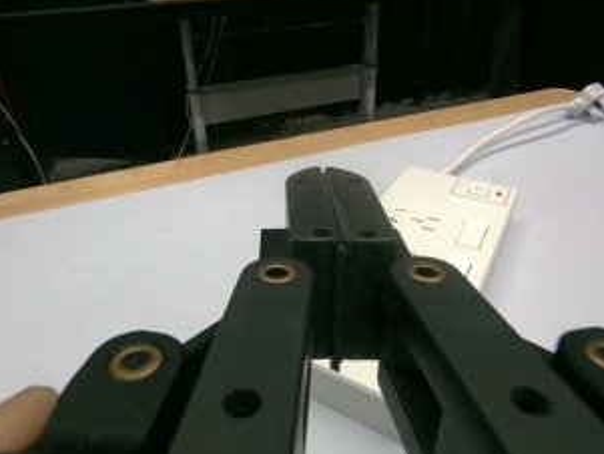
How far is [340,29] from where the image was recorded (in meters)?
2.08

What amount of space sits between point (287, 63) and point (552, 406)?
7.164 ft

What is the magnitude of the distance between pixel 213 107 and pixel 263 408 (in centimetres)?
189.8

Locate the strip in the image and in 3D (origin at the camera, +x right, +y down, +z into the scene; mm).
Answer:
(454, 219), at (103, -5, 298)

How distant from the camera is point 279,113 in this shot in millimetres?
1988

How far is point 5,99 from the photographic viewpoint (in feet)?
5.60

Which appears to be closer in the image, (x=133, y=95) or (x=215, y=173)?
(x=215, y=173)

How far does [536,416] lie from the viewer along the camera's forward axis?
5.0 centimetres

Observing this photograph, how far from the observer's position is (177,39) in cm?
172.1

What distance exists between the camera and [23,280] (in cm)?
29.5

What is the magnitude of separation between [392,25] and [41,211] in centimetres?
229.5

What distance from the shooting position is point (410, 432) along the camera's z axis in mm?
73

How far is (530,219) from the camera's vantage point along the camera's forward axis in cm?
34.0

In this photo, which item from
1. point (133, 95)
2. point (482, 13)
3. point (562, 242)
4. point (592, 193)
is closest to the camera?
point (562, 242)

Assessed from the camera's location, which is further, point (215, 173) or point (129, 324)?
point (215, 173)

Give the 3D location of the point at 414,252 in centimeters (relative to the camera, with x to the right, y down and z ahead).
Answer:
(6.9, 1.5, 26.9)

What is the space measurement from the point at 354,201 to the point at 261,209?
268mm

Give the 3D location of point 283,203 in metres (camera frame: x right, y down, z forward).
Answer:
(-0.016, -0.020, 0.375)
